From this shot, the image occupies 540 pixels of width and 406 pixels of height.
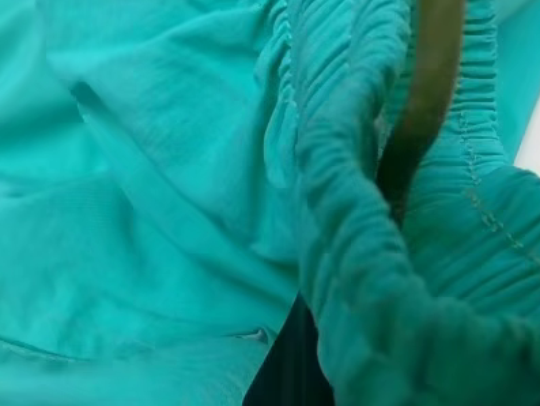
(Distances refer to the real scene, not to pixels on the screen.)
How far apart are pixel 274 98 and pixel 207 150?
17mm

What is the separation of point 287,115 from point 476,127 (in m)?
0.03

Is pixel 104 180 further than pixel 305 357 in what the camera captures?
Yes

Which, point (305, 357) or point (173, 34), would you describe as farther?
point (173, 34)

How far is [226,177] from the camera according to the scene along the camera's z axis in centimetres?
10.2

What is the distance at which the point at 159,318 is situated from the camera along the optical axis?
10.8 cm

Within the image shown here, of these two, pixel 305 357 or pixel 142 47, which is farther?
pixel 142 47

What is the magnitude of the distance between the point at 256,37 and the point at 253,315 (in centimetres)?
5.3

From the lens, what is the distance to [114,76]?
112 mm

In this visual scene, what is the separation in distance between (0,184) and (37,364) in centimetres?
4.3

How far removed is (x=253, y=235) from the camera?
0.10m

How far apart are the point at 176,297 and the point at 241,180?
28 mm

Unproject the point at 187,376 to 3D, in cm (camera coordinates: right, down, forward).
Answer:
(-1.6, 3.3, 10.3)

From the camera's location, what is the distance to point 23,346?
4.38 inches

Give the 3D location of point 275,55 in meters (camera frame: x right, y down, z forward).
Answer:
(0.001, -0.026, 0.098)

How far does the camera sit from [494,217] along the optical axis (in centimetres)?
7.7

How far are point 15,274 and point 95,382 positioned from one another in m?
0.03

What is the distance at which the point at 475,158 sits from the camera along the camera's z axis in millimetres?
87

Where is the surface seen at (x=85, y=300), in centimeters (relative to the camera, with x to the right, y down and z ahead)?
(-3.8, 2.0, 11.2)

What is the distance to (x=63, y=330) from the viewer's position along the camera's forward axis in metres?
0.11

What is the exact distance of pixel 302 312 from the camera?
0.07 metres
